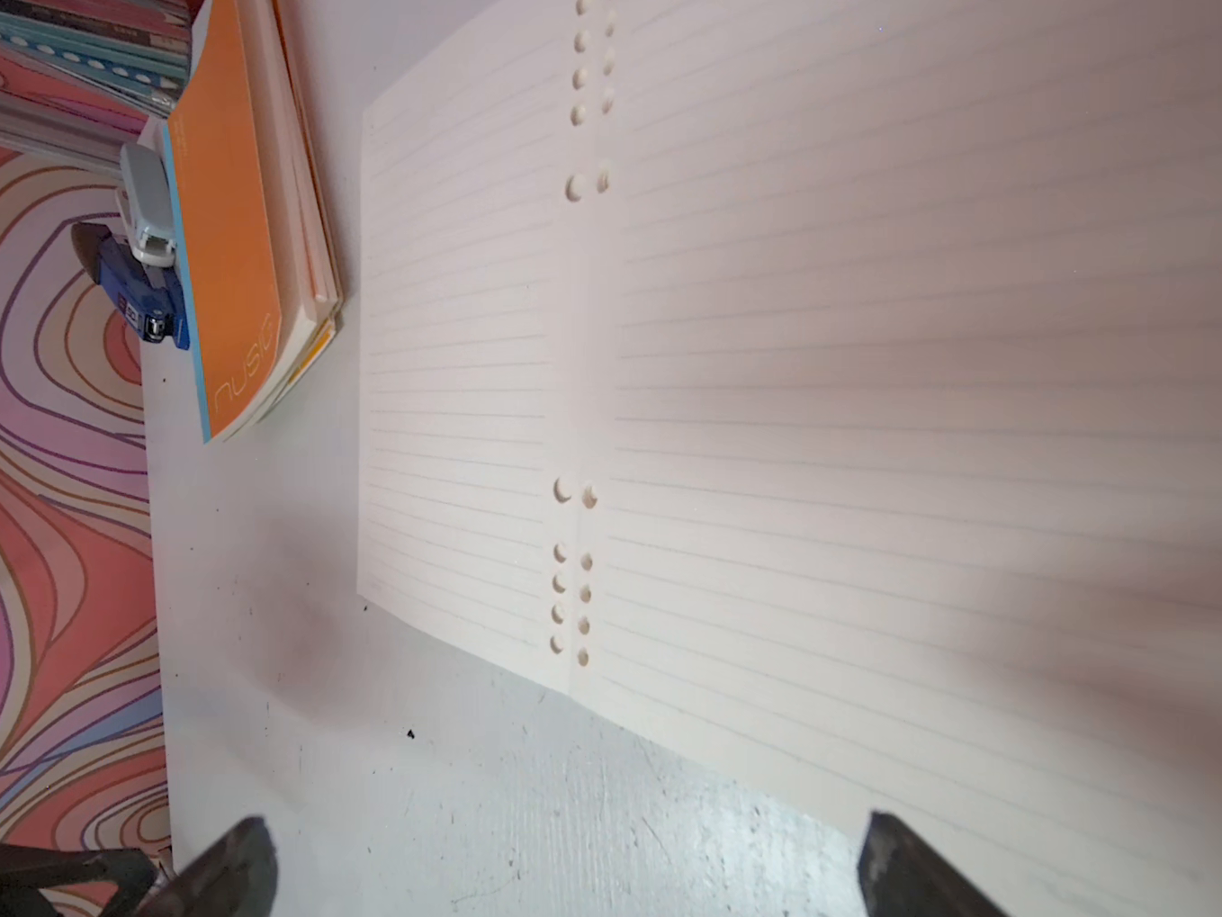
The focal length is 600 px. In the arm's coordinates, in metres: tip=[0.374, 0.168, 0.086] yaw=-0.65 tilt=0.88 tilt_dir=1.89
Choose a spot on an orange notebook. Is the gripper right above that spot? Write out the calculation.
Orange notebook: at (225, 262)
Going straight down, the gripper lands at: (786, 731)
Error right in the image ≈ -0.327 m
Error up in the image ≈ 0.177 m
Image right, in the arm's axes = (cos(yaw), sin(yaw)) = (cos(-0.65), sin(-0.65)) = (0.796, -0.605)
Image up, in the arm's axes = (-sin(yaw), cos(yaw)) = (0.605, 0.796)
Move = error right · image right + error up · image up = -0.327 · (0.796, -0.605) + 0.177 · (0.605, 0.796) = (-0.153, 0.339) m
New position = tip + move = (0.374, 0.168) + (-0.153, 0.339) = (0.221, 0.507) m
Distance to move = √((-0.153)² + 0.339²) = 0.372 m
Lined up (within 0.02 m)? 0.372 ≥ 0.02, so no
